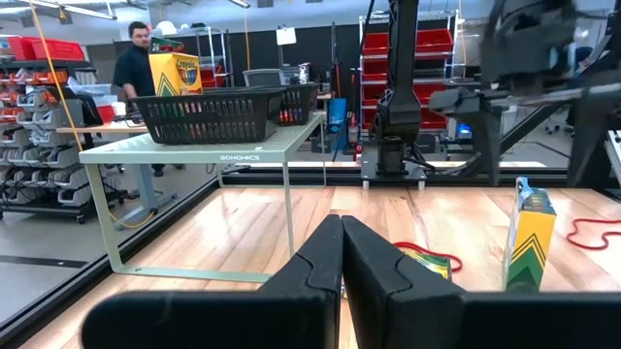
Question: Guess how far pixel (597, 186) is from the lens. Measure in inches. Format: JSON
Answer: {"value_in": 22.2}

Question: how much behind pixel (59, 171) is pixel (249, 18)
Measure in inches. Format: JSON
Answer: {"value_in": 60.7}

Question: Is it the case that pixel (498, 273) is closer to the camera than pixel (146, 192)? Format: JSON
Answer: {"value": true}

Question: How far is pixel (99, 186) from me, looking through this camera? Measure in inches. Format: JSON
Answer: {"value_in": 14.0}

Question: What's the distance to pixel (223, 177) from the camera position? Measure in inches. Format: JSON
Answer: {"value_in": 26.9}

